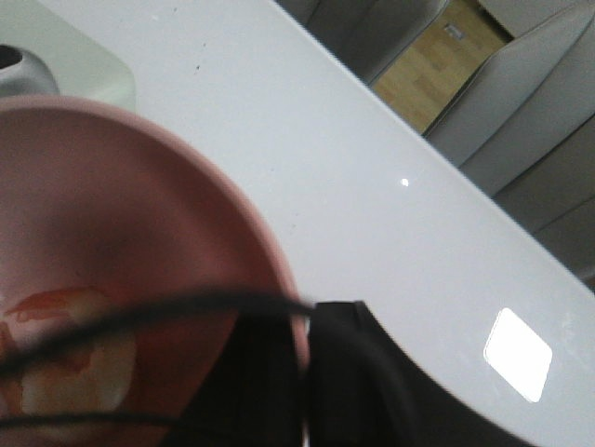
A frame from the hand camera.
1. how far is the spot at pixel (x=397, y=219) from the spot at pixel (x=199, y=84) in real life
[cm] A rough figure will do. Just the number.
27
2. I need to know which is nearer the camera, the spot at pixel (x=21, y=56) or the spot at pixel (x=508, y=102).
spot at pixel (x=21, y=56)
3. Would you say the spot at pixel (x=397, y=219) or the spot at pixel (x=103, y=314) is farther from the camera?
spot at pixel (x=397, y=219)
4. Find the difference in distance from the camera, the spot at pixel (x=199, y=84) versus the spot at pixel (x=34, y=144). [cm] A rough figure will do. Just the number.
37
